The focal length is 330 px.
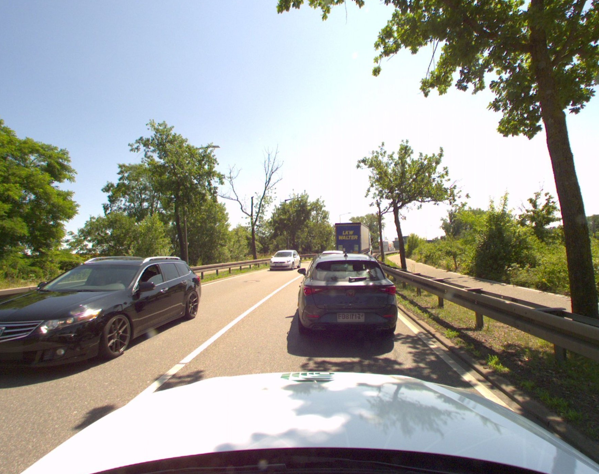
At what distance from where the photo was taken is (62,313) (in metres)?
4.73

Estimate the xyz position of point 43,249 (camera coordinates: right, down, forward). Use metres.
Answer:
(-16.19, 0.79, 21.17)

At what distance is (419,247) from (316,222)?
111 ft

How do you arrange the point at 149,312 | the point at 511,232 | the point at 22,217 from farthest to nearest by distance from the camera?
1. the point at 22,217
2. the point at 511,232
3. the point at 149,312

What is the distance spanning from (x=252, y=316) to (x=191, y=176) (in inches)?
417

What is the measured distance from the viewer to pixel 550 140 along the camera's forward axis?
446 cm

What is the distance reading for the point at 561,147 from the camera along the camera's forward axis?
14.3 feet

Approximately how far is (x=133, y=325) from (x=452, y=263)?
16.2 meters

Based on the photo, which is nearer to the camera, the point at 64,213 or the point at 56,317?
the point at 56,317

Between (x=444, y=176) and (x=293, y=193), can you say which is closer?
(x=444, y=176)

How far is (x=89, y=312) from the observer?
490 cm

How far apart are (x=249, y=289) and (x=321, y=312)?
26.6 feet

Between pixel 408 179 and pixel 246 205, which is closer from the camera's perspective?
pixel 408 179

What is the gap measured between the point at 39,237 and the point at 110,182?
22.9 meters

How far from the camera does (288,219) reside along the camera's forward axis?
38915mm

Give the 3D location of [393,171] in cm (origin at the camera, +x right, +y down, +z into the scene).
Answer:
(427, -290, 1506)

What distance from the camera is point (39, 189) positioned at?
66.2 feet

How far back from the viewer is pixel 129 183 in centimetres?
4305

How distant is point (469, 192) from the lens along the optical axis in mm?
14655

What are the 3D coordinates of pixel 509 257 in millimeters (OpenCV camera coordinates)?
(8082, 801, 12644)

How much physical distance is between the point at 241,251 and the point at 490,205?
29.2 m

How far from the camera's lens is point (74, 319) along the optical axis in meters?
4.88

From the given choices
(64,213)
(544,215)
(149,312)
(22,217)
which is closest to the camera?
(149,312)
